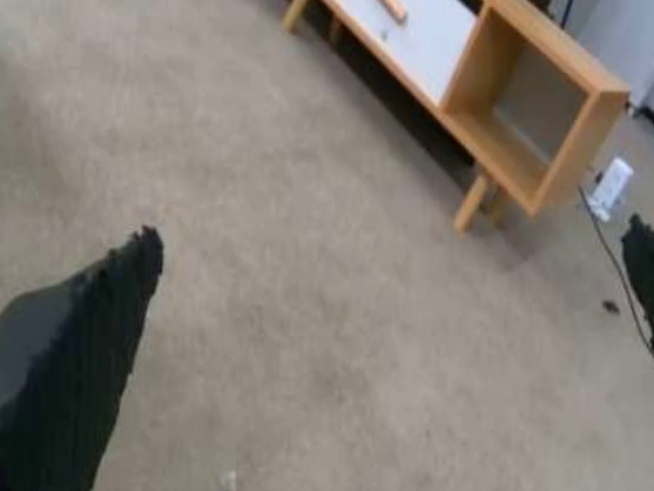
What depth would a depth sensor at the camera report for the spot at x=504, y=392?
It's roughly 1.06 m from the lens.
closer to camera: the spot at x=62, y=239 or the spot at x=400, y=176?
The spot at x=62, y=239 is in front.
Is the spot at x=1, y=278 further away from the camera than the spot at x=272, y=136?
No
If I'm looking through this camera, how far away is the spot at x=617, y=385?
It's 1.27 m away.
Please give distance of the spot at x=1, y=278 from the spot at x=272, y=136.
Approximately 0.65 m.
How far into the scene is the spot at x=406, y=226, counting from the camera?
Close to 1.29 m.
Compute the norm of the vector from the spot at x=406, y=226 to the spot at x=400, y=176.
I'd say 0.17 m.
